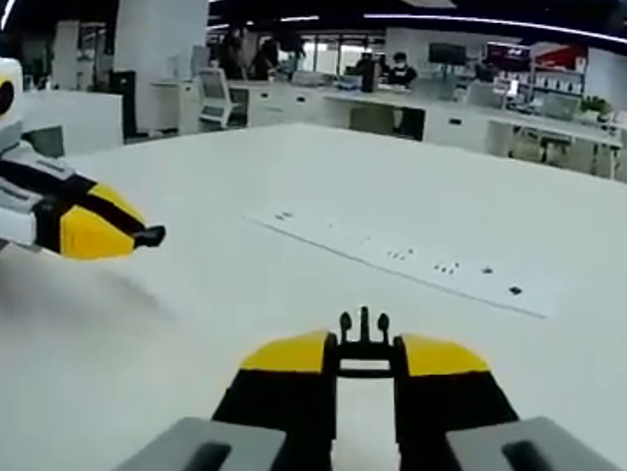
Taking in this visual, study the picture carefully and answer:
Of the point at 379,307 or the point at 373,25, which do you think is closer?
the point at 379,307

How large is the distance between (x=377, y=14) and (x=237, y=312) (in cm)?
514.5

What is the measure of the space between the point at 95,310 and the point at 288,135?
26.76 inches

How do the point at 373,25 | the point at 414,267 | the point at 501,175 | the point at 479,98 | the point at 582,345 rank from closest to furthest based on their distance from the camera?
the point at 582,345
the point at 414,267
the point at 501,175
the point at 479,98
the point at 373,25

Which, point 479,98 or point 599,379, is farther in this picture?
point 479,98

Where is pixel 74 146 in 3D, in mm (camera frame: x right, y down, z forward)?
(-1363, -431, 1726)

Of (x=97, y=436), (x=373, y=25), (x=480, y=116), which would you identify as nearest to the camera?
(x=97, y=436)

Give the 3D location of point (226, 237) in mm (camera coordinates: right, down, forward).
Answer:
(-79, 3, 334)

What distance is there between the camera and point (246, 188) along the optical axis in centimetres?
46.5

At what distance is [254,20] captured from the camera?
4840 millimetres

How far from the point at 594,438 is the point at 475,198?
0.380 meters

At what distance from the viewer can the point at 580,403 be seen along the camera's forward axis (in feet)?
0.477

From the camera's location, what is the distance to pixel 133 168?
519 millimetres

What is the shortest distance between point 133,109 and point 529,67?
17.437 feet

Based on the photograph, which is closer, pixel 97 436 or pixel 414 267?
pixel 97 436

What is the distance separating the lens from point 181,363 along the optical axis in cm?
18.7

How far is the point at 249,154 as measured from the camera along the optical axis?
2.089 ft

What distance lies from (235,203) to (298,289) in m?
0.181

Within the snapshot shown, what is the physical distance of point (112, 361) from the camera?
0.179 metres

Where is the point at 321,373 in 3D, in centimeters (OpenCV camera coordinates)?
(0.1, 3.6, 9.0)

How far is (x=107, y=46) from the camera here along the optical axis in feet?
14.636

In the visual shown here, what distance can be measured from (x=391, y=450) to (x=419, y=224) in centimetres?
26.7

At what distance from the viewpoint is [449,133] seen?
2.055 m
